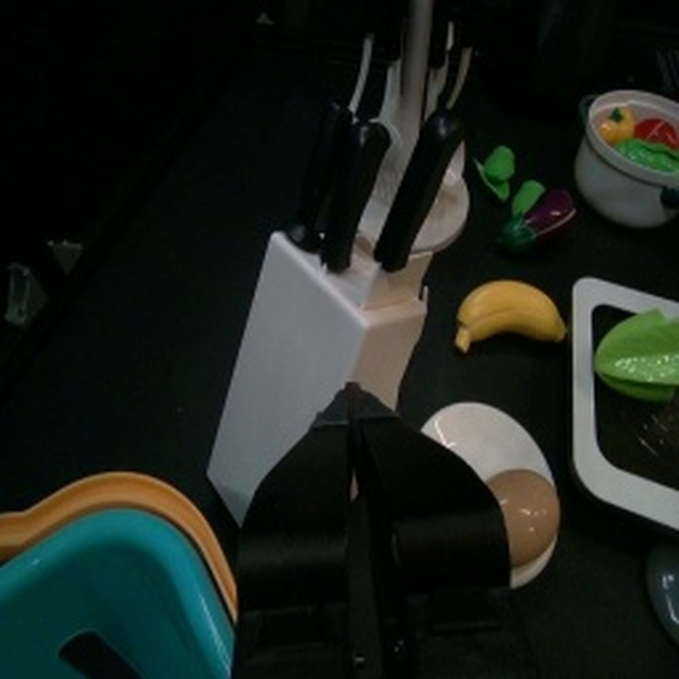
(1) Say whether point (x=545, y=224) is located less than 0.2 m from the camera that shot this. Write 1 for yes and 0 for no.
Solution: 0
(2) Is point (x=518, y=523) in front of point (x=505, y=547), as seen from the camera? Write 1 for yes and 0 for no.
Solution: 0
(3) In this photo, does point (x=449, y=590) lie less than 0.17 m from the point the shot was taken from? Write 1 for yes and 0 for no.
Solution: 1
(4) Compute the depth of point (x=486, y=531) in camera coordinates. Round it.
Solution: 0.07 m.
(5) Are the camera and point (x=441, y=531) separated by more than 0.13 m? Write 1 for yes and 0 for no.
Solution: 0
